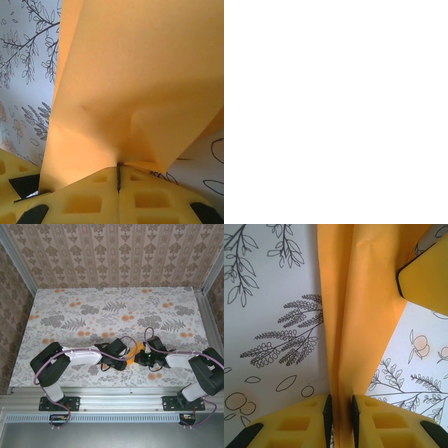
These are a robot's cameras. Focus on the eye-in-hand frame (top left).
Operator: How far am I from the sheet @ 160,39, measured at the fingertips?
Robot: approx. 6.1 centimeters
